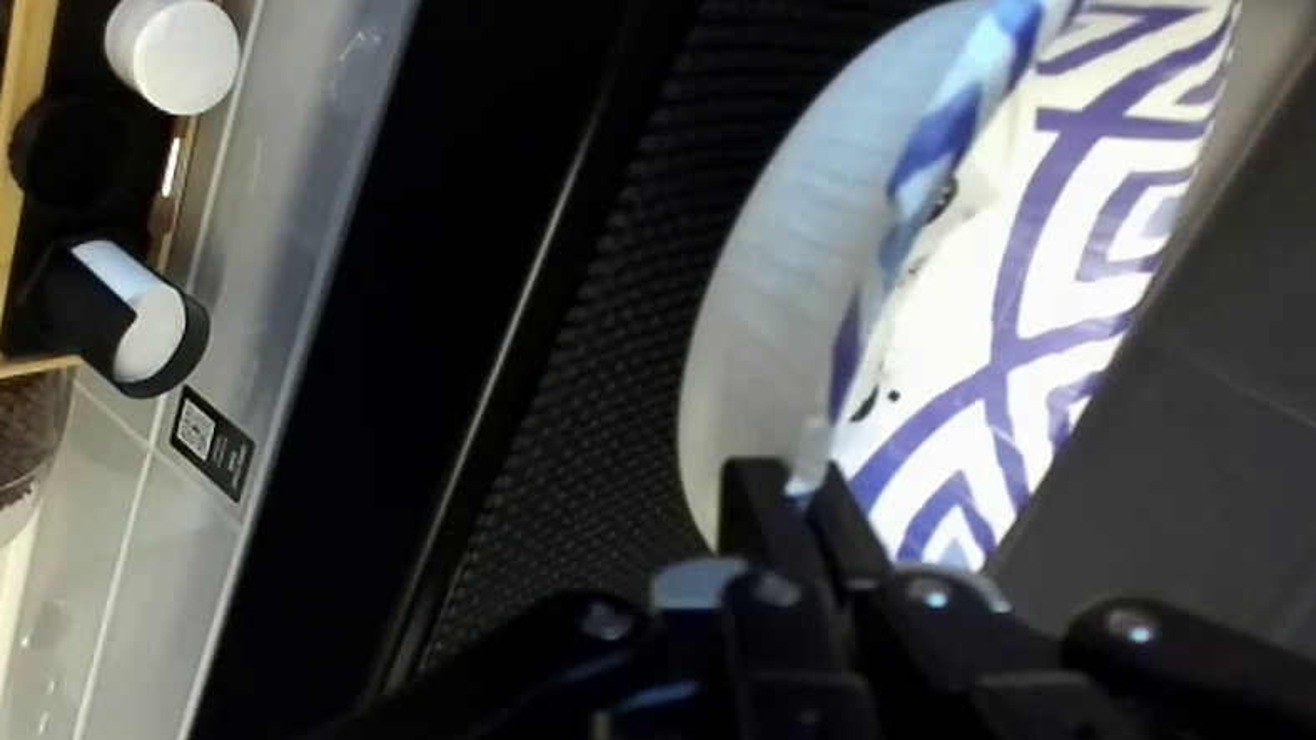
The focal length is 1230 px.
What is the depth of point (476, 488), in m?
0.266
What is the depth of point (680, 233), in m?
0.268
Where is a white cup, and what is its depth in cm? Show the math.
Position in the image: (172, 49)
Edges: (141, 94), (204, 0)
Span in pixels = √((204 − 141)² + (94 − 0)²) = 113 px
Real span ≈ 6.2 cm
Distance = focal length × real span ÷ span in pixels = 1230 × 6.2 ÷ 113 = 67.5 cm
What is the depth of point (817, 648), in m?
0.117
